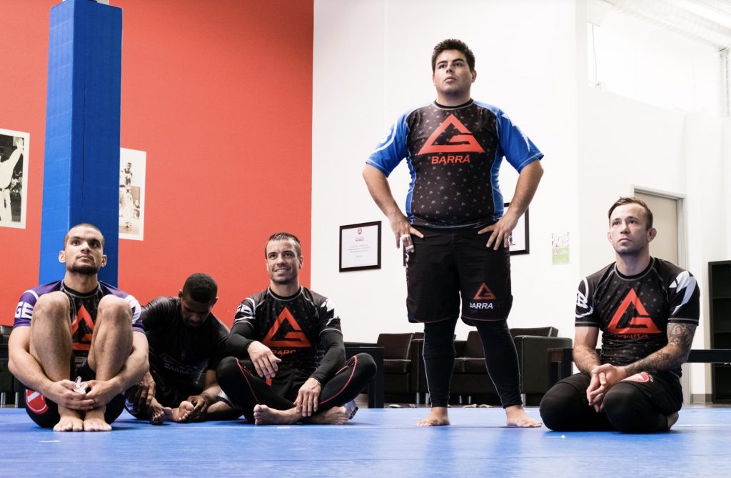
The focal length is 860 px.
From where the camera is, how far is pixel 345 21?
10969 millimetres

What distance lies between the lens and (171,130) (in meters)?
9.61

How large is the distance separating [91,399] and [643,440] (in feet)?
5.89

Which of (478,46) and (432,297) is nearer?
(432,297)

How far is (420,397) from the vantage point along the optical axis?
912cm

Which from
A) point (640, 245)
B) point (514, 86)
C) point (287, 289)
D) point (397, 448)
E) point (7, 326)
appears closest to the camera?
point (397, 448)

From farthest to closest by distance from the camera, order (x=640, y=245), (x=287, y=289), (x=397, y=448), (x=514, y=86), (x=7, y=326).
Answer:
(x=514, y=86)
(x=7, y=326)
(x=287, y=289)
(x=640, y=245)
(x=397, y=448)

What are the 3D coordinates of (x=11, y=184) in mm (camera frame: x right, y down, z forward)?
(-3422, -525, 8273)

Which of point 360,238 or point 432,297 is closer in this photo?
point 432,297

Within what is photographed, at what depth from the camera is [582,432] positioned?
294 centimetres

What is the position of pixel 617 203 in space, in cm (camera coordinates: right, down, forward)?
(91, -13, 309)

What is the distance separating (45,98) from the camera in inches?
348

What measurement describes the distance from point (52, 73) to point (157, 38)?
18.2 feet

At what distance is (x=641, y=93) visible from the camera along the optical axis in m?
9.52

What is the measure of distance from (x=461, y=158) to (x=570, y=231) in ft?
18.1

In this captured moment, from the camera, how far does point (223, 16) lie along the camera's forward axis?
10.3 m

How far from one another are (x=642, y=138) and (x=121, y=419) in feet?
22.6

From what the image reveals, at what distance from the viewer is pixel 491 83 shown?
30.8ft

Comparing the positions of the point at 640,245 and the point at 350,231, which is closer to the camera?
the point at 640,245

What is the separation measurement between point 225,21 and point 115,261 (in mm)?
6735

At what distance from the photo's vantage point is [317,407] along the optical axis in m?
3.49

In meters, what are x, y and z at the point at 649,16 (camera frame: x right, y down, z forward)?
(3.08, -2.41, 9.29)

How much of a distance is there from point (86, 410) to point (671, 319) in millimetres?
2035
